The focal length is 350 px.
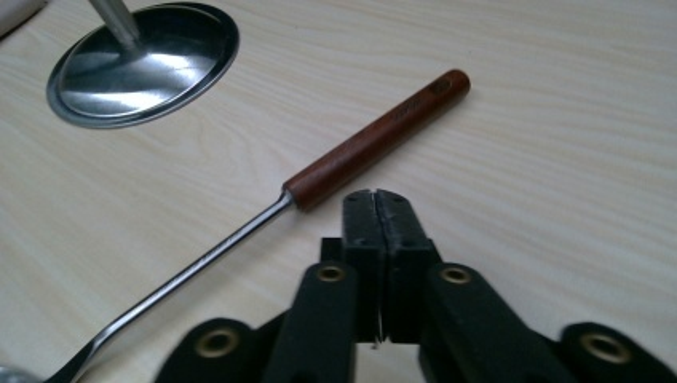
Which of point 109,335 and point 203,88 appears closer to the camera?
point 109,335

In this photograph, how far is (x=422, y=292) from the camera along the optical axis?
0.237 ft

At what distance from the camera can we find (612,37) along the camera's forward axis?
0.22 metres

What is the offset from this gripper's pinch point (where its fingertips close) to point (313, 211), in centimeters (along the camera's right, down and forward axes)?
(-2.1, 0.4, 6.8)

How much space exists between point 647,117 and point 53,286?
0.32 meters

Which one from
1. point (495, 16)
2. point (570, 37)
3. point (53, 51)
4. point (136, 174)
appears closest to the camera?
point (136, 174)

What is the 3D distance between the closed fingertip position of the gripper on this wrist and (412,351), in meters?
0.07

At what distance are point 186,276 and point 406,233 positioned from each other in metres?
0.12

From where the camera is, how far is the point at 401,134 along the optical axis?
18.6 centimetres

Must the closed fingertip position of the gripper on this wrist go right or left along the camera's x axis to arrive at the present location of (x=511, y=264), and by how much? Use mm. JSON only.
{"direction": "right", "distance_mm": 68}

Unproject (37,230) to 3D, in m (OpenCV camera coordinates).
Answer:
(-0.168, 0.022, 0.193)

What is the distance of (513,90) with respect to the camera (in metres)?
0.21

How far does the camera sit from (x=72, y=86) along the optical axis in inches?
9.95

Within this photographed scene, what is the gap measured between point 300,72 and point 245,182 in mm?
94

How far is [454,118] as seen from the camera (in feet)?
0.67

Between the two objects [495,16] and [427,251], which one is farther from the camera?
[495,16]

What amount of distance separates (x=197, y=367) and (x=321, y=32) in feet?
0.85

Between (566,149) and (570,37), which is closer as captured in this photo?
(566,149)

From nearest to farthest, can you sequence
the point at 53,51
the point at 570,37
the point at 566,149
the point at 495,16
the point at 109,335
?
the point at 109,335 → the point at 566,149 → the point at 570,37 → the point at 495,16 → the point at 53,51

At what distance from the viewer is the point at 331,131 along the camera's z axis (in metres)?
0.21

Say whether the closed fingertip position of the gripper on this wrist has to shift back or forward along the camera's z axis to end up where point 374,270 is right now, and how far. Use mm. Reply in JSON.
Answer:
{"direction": "back", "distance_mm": 39}

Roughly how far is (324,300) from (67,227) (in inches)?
7.78

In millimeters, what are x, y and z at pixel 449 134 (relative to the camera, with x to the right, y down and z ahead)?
(63, -32, 197)

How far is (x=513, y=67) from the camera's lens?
219 millimetres

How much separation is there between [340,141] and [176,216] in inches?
3.95

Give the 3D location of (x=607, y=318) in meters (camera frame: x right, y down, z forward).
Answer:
(0.107, 0.051, 0.137)

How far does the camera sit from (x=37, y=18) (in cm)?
32.2
